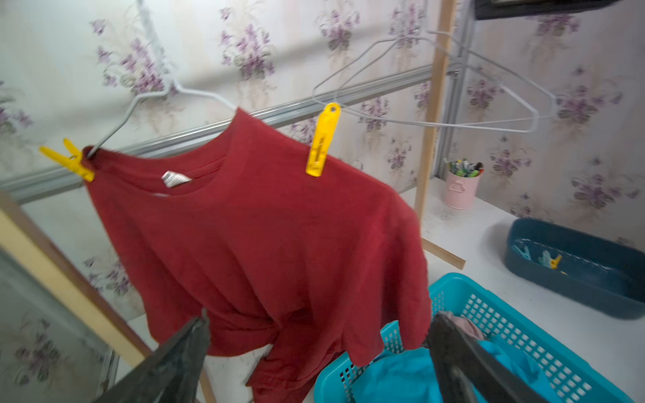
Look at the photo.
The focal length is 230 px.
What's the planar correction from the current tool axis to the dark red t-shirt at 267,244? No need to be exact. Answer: It's 6 centimetres to the left and 8 centimetres down.
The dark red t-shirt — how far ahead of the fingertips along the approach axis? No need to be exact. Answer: ~15 centimetres.
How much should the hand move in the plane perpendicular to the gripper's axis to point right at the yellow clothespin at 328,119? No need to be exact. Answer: 1 centimetre to the right and 6 centimetres up.
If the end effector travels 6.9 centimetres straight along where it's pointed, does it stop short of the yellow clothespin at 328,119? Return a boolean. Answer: True
